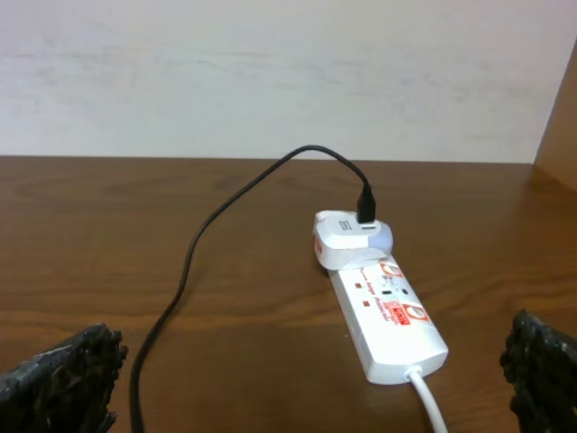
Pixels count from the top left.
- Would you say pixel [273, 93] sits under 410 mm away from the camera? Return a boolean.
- False
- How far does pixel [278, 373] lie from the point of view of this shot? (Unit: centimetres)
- 29 cm.
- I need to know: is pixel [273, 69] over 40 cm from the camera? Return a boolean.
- True
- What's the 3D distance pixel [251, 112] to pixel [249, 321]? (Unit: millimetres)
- 348 mm.
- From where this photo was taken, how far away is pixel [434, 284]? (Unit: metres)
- 0.39 m.
